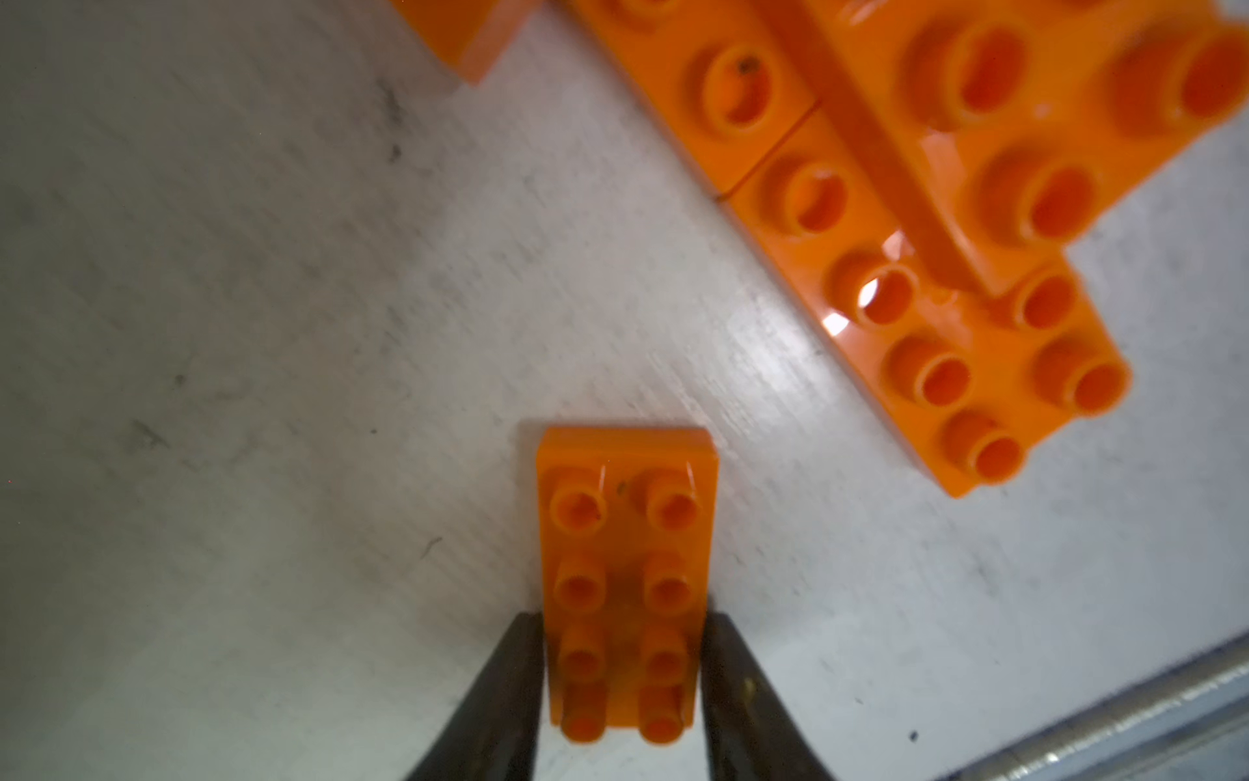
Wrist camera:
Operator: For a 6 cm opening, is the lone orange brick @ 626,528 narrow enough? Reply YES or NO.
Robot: YES
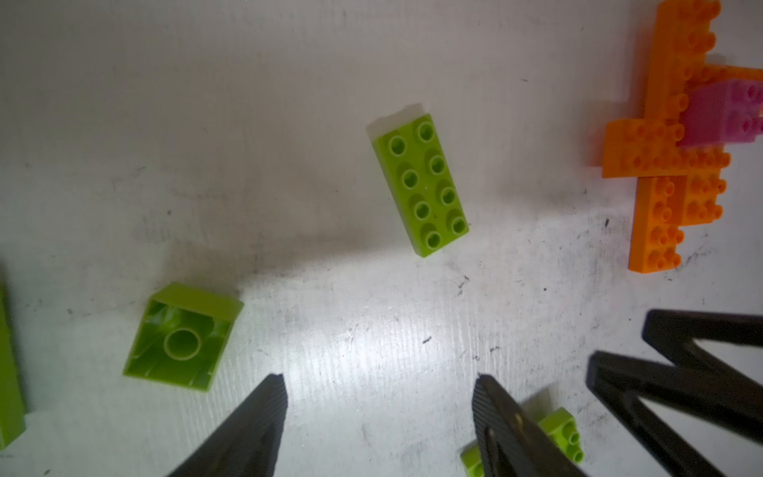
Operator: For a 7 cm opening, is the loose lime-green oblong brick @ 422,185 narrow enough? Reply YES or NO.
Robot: YES
